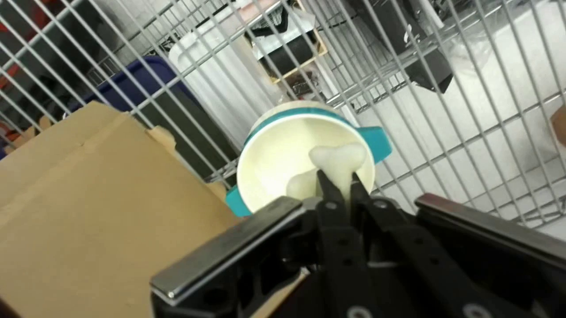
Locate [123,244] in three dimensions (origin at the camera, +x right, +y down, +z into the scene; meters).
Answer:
(-0.135, 0.070, 0.271)

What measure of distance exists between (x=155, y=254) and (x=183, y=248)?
0.028 meters

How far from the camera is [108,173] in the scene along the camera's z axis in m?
0.288

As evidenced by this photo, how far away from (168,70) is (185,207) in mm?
472

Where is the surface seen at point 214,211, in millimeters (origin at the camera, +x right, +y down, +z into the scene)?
(-77, 56, 358)

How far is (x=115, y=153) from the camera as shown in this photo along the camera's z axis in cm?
30.0

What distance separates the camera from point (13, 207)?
0.231 m

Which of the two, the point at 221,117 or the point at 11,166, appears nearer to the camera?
the point at 11,166

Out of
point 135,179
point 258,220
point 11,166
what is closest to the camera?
point 258,220

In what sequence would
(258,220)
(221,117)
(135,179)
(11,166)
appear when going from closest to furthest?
(258,220) → (11,166) → (135,179) → (221,117)

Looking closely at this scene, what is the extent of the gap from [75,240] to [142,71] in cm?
54.9

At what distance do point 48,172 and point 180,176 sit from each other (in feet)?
0.382

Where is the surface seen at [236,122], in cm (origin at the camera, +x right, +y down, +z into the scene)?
(-11.4, -9.1, 76.6)

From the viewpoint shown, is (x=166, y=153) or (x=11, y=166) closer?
(x=11, y=166)

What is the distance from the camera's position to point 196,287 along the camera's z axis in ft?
0.290

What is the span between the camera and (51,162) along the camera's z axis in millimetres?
261

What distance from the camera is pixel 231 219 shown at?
369 millimetres

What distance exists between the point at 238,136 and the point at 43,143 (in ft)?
1.718

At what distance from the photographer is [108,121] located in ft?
1.023

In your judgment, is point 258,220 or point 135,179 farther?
point 135,179

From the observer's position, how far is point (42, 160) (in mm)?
258

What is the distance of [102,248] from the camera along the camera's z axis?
0.258m

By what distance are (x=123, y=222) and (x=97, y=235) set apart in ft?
0.073
